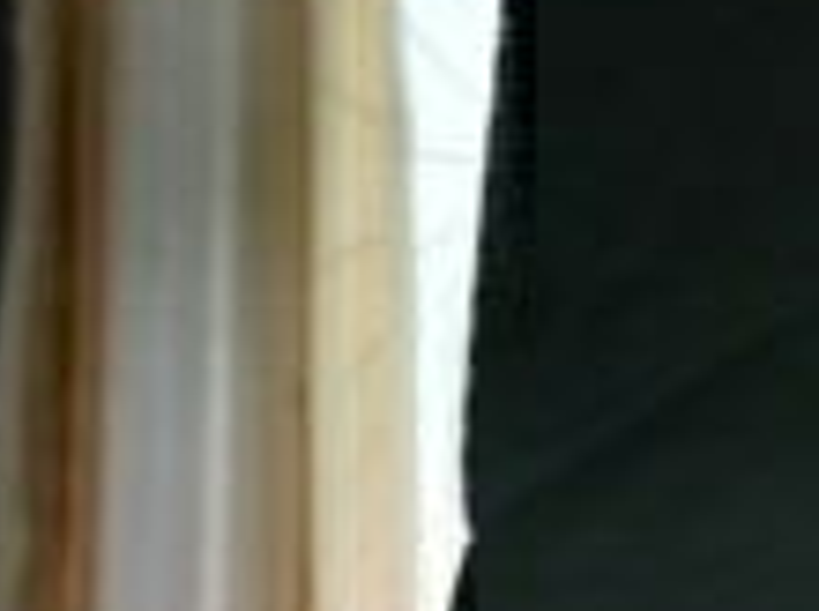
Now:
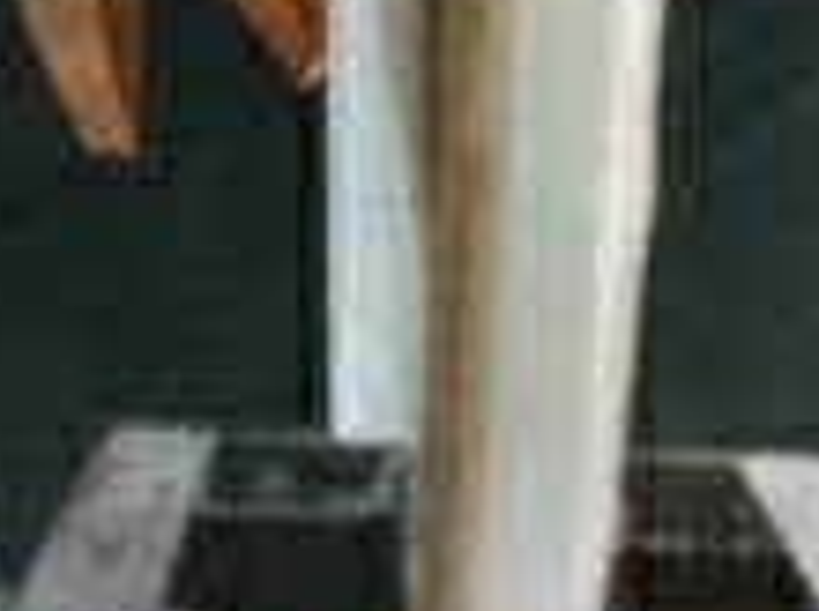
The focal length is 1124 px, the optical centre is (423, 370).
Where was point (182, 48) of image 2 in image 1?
out of view
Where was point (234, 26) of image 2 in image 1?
out of view
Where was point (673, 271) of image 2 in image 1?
out of view
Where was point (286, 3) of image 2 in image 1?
out of view
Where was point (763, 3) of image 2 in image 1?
out of view
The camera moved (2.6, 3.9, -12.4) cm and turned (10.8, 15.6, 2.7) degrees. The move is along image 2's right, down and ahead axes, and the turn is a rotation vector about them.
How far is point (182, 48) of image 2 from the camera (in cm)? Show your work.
Same point in image 1: out of view, so can't triangulate
Depth: about 57.0 cm
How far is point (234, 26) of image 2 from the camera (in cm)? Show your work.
Same point in image 1: out of view, so can't triangulate
Depth: about 56.5 cm
